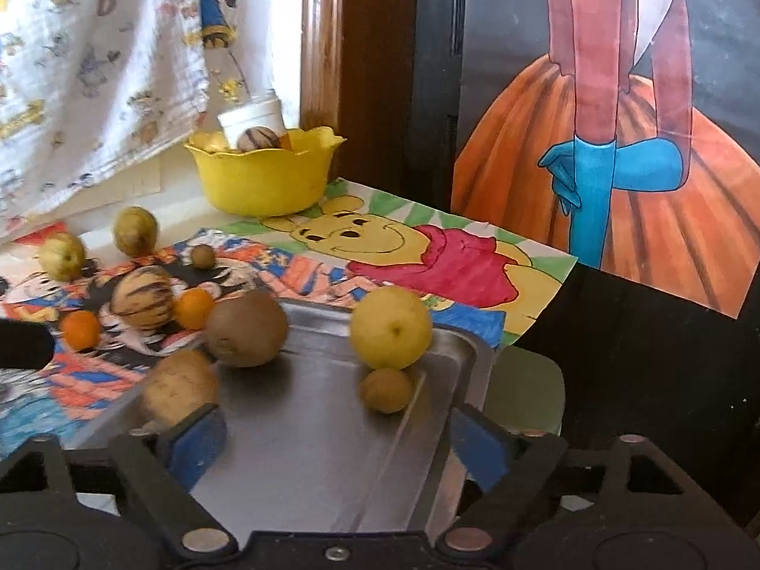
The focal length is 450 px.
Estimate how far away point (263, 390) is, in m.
0.280
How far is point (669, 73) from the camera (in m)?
0.476
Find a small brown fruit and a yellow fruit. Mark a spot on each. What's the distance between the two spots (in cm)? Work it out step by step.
Small brown fruit: pixel (387, 388), depth ≈ 25.4 cm
Yellow fruit: pixel (391, 326), depth ≈ 26.5 cm
Difference across the image ≈ 3.6 cm
Depth difference = 26.5 − 25.4 = 1.1 cm
Distance = √(difference across the image² + depth difference²) = √(3.6² + 1.1²) = 3.8 cm
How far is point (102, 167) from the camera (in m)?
0.489
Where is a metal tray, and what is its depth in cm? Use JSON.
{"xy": [307, 459], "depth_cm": 23.1}
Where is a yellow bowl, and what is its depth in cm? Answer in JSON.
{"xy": [261, 183], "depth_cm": 51.0}
